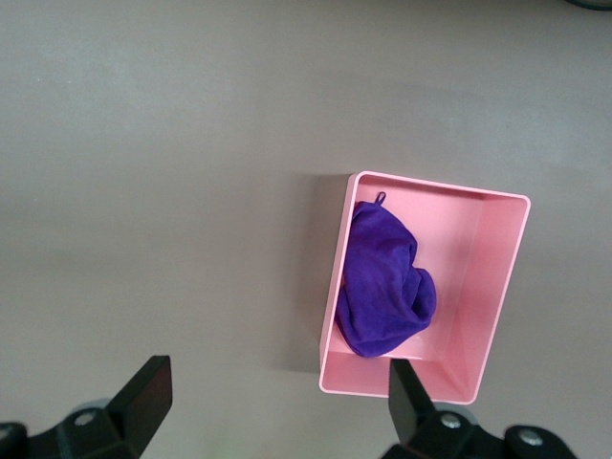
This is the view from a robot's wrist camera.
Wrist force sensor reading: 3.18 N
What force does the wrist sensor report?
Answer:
3.18 N
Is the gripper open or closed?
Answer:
Open
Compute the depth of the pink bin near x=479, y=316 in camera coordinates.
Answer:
57.0 cm
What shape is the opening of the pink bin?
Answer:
It is a rectangle with rounded corners.
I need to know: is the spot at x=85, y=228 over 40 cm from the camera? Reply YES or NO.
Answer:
YES
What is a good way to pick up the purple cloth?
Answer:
Pinch a raised fold and lift
